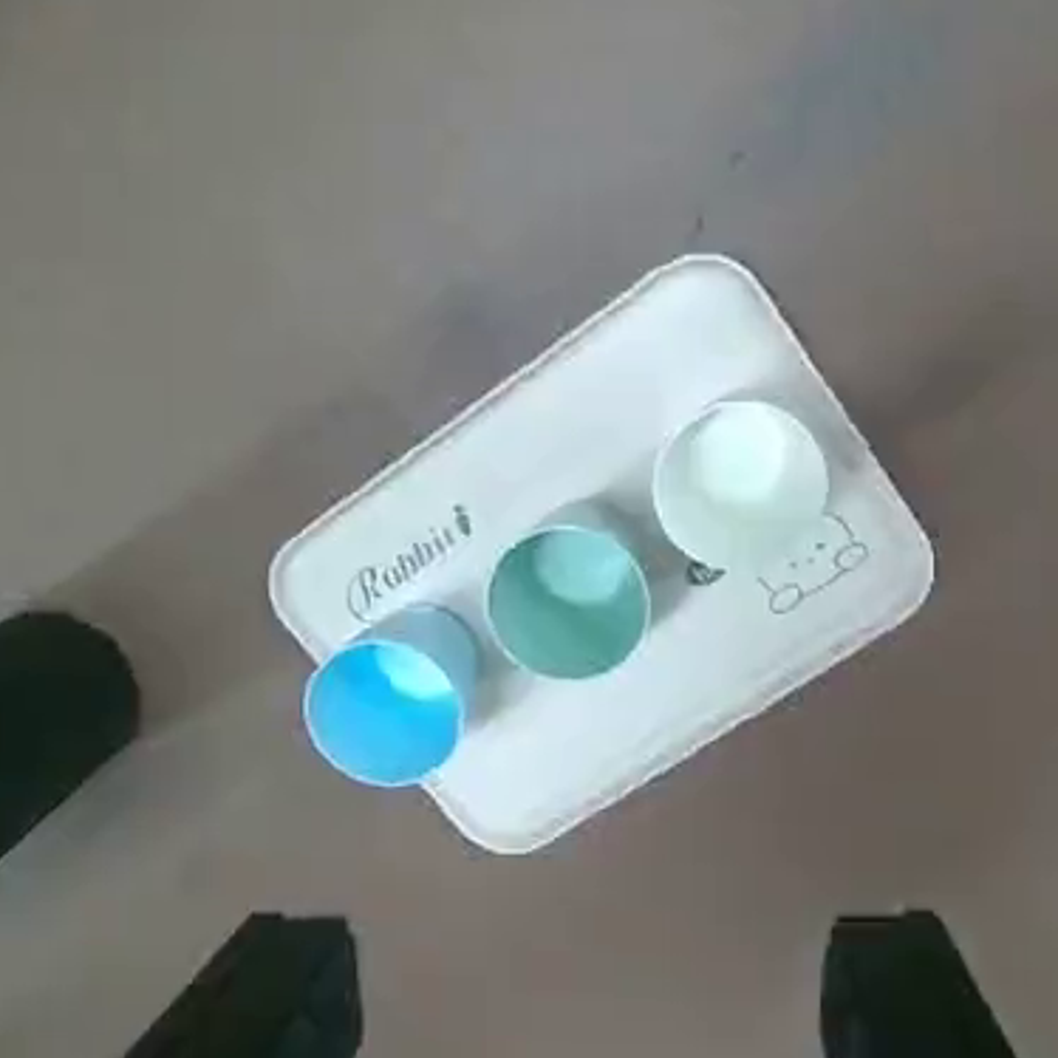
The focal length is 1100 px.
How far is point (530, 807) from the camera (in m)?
0.629
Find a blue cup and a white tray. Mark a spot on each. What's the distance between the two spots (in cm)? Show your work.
Blue cup: at (388, 702), depth ≈ 57.4 cm
White tray: at (570, 428), depth ≈ 56.1 cm
Gap across the image ≈ 17.1 cm
Depth gap = 57.4 - 56.1 = 1.3 cm
Total distance = √(gap across the image² + depth gap²) = √(17.1² + 1.3²) = 17.1 cm
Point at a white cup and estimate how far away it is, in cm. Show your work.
Position in the image: (739, 485)
Edges: (676, 546), (798, 424)
Apparent size = √((798 - 676)² + (546 - 424)²) = 173 px
Real size ≈ 8.8 cm
Distance = focal length × real size / apparent size = 1100 × 8.8 / 173 = 56.0 cm
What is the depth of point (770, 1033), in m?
0.677
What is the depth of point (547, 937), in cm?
65.9
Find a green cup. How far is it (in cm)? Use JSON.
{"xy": [570, 589], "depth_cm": 57.7}
